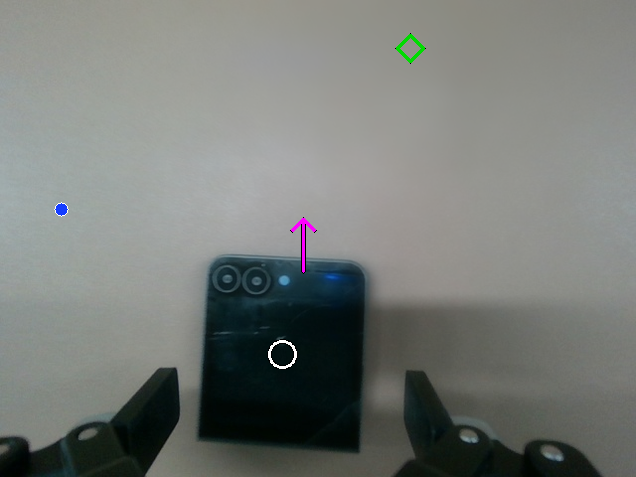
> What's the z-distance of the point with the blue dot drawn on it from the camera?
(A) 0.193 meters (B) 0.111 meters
(A)
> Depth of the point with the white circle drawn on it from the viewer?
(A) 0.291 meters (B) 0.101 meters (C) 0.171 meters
(C)
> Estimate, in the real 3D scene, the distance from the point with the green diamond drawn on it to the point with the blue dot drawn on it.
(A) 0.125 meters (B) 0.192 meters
(B)
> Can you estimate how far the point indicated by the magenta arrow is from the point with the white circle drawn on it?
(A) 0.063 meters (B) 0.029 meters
(A)
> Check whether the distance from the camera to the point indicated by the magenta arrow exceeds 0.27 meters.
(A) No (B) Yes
(A)
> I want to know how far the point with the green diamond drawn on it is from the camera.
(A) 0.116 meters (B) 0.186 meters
(B)
